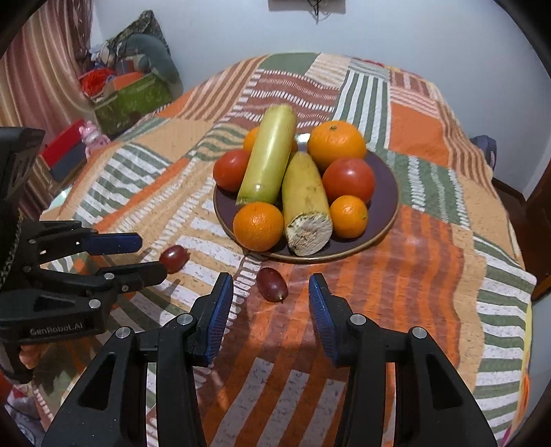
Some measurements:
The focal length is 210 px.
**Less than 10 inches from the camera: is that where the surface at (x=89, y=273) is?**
yes

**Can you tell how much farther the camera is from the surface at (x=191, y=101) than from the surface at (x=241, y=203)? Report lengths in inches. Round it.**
The surface at (x=191, y=101) is farther by 9 inches.

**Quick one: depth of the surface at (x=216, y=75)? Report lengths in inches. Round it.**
Somewhere near 16 inches.

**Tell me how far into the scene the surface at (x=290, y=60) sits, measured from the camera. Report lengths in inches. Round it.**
The surface at (x=290, y=60) sits about 16 inches away.

